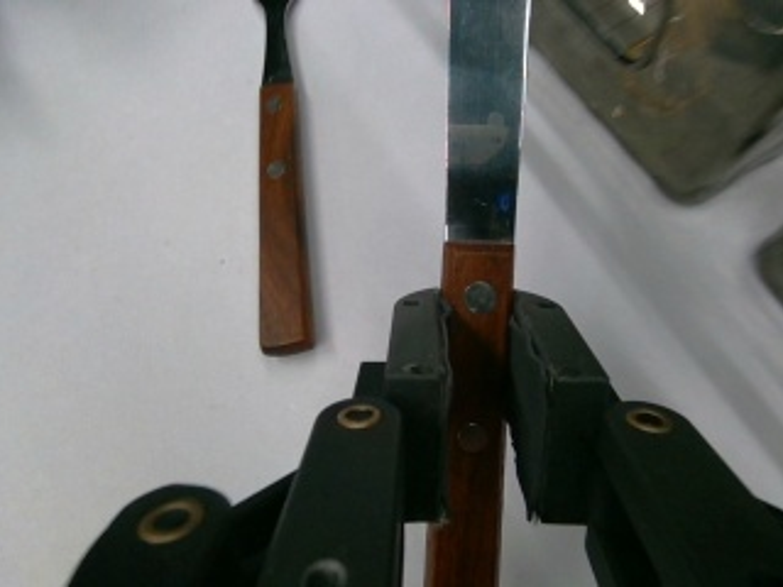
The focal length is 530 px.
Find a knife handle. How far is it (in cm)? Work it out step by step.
Pixel: (285, 292)
Opposite edges: (260, 218), (304, 218)
Size in pixels = 304 - 260 = 44 px
Real size ~ 1.4 cm
Depth = focal length * real size / size in pixels = 530 * 1.4 / 44 = 16.9 cm
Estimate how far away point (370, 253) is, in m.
0.173
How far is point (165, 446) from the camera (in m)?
0.160
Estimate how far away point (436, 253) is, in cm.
17.0
